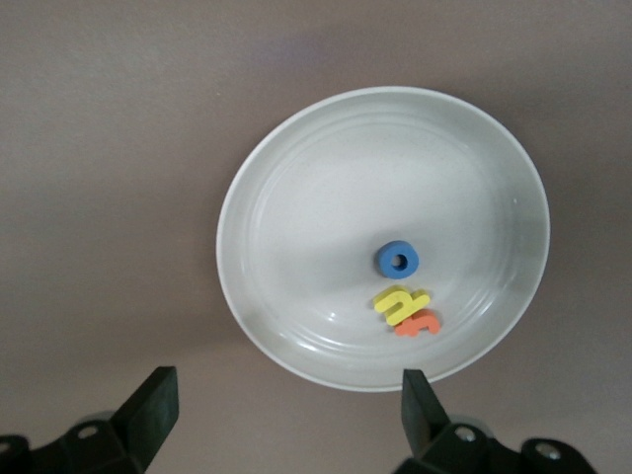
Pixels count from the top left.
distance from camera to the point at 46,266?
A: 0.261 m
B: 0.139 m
A
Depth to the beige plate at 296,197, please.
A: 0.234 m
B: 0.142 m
A
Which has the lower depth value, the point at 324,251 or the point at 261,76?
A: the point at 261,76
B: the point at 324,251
A
